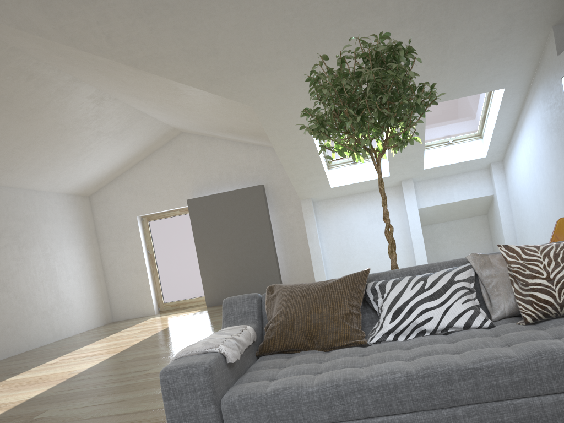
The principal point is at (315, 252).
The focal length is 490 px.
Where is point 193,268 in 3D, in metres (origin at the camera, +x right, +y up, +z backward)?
(-2.66, -0.36, -10.57)

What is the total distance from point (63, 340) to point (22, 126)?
3.77 m

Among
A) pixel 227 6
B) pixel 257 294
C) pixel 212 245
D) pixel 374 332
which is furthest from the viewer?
pixel 212 245

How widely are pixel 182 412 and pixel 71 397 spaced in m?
2.82

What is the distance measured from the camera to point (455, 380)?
1.64 metres

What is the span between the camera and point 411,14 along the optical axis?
5194mm

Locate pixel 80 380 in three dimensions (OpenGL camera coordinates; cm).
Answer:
(-226, -124, -469)

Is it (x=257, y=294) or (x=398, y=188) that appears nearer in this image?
(x=257, y=294)

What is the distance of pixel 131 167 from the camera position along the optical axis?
34.3 feet

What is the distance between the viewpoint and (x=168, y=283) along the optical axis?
35.0 feet

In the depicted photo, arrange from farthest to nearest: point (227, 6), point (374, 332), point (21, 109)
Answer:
1. point (21, 109)
2. point (227, 6)
3. point (374, 332)

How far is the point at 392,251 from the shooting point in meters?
2.90

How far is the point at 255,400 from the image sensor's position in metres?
1.74

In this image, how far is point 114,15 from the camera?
15.6ft

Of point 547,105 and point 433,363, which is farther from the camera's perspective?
point 547,105

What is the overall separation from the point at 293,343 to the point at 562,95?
199 inches

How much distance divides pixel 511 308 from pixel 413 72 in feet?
4.25

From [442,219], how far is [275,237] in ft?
11.0

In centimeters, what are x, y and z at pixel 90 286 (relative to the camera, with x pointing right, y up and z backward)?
(-464, -70, -1006)

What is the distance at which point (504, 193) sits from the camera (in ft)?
27.9

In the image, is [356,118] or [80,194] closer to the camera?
[356,118]

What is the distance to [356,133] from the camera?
2.62 m

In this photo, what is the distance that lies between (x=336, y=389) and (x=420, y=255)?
727 cm
